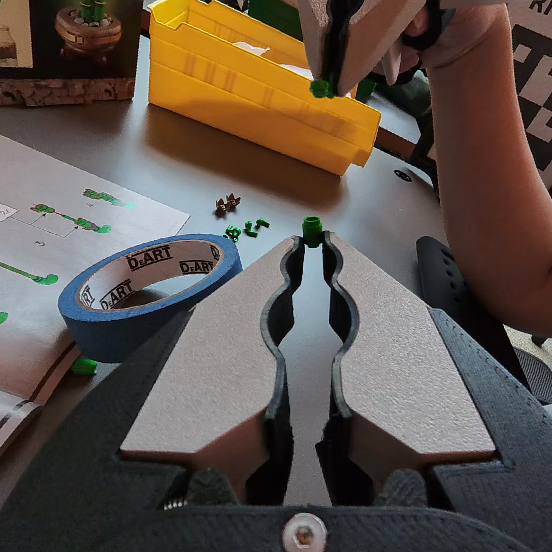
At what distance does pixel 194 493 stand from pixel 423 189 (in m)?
0.652

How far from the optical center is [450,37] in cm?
23.3

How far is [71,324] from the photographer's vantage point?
19.4 cm

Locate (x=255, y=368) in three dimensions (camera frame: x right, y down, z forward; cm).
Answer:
(-0.4, 1.9, 8.1)

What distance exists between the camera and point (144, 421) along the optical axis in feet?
0.238

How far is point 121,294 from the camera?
0.833 ft

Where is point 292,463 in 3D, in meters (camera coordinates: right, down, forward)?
(0.011, 0.105, 0.216)

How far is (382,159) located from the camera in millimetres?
654

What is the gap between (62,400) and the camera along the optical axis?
20.6 cm

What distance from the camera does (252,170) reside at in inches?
17.81

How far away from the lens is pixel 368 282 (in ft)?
0.340

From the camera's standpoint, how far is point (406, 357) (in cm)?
7.9

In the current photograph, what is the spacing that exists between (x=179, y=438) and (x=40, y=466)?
2.2 cm

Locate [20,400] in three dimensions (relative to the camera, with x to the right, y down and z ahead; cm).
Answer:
(-11.9, 5.9, 19.7)
